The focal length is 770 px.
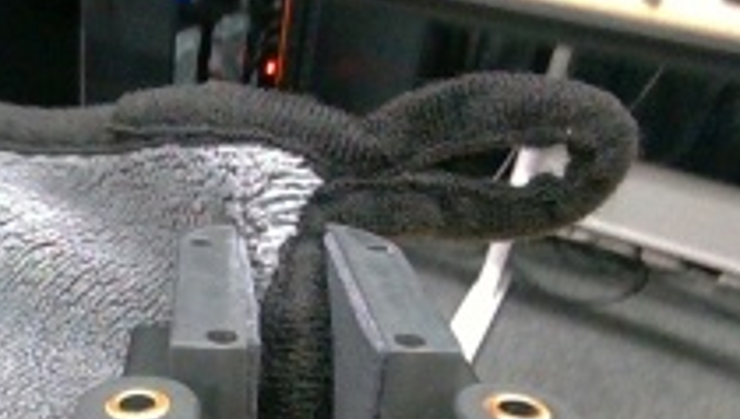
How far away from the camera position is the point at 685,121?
1798mm

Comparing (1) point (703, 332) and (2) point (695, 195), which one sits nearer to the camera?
(2) point (695, 195)

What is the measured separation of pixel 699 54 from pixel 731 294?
3.772ft

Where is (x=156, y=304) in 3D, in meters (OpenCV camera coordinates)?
(-0.030, 0.014, 0.106)

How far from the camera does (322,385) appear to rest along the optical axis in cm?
9.2

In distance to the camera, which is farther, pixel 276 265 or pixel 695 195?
pixel 695 195

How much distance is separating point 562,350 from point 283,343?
159.9cm

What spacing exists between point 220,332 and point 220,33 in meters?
1.76

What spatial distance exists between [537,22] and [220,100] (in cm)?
90.7

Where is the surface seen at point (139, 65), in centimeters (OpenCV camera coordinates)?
(-44.3, -27.8, 143.2)

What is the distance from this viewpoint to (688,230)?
1546mm

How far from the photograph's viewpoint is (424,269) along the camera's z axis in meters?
1.81

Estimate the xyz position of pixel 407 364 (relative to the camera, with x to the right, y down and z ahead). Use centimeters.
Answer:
(0.3, 1.5, 7.4)

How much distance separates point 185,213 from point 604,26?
2.999 ft

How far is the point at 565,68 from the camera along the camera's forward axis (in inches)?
57.94

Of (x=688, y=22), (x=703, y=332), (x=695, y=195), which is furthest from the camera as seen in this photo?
(x=703, y=332)

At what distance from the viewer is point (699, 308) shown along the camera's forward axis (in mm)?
1850

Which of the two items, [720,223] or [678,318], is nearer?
[720,223]

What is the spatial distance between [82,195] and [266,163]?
0.04 m

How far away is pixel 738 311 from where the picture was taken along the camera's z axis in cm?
185.6

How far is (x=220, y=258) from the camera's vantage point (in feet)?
0.29

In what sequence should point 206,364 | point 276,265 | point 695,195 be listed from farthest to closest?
point 695,195 → point 276,265 → point 206,364

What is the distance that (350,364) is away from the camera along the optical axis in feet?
0.27
